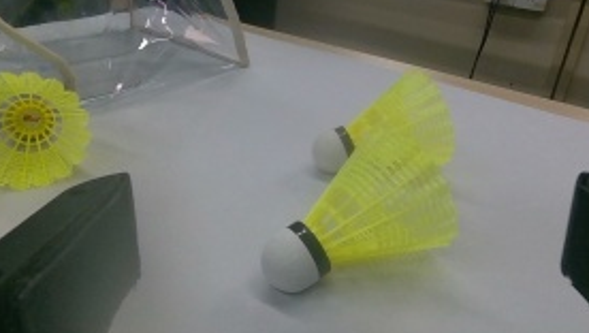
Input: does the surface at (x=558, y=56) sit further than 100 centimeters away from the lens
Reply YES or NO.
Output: YES.
